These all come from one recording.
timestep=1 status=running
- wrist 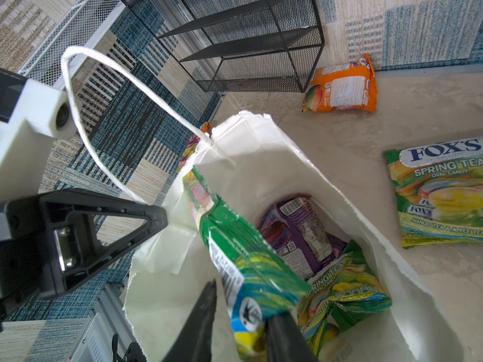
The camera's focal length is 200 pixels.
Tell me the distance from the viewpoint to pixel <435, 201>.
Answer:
286 millimeters
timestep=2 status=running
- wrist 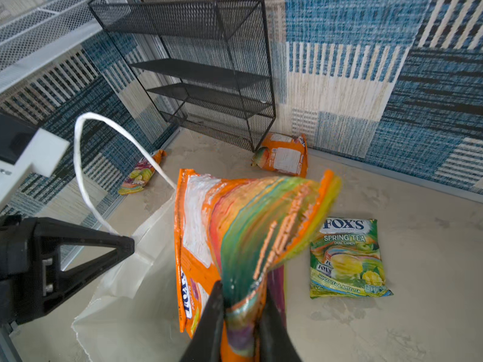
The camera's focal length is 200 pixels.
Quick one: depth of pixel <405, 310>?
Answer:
351 millimeters
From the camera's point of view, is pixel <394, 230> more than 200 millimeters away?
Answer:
yes
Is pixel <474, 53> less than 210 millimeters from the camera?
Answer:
no
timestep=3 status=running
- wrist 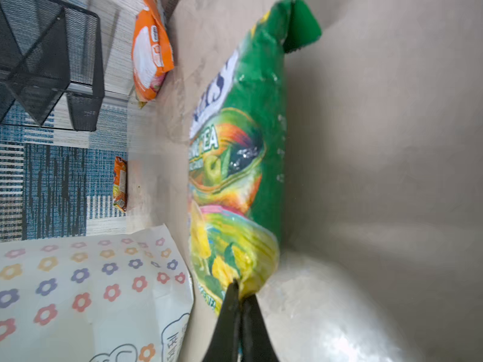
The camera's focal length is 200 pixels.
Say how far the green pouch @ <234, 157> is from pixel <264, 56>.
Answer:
41 millimeters
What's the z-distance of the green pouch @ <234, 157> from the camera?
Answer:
91 millimeters
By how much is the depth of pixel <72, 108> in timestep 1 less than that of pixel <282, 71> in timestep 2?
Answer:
317 millimeters
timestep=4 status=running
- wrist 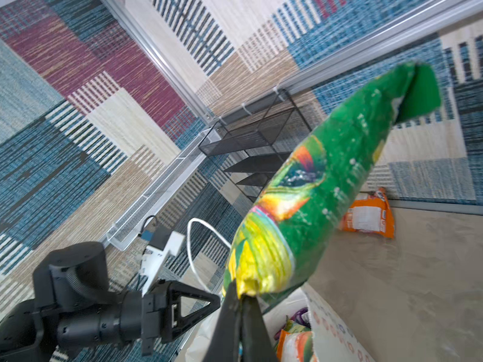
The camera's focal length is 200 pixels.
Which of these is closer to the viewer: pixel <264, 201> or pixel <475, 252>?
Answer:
pixel <264, 201>
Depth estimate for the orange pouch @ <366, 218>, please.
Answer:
512 millimeters
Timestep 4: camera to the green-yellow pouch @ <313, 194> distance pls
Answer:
97 millimeters
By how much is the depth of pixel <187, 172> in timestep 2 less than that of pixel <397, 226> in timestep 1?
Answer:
170 millimeters
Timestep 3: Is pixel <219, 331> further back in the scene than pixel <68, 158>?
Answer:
no
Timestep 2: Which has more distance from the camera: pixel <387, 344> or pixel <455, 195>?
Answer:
pixel <455, 195>
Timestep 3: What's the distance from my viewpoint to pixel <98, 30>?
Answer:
322 millimeters
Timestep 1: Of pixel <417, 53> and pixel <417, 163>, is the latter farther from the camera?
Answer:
no
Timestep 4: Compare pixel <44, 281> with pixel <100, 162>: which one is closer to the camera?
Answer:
pixel <44, 281>
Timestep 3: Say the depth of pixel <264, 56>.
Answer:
86 millimeters
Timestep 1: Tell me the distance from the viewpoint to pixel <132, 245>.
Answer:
160 millimeters
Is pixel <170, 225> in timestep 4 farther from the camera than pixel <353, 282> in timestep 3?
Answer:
yes
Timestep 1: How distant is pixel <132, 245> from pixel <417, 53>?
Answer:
571 millimeters
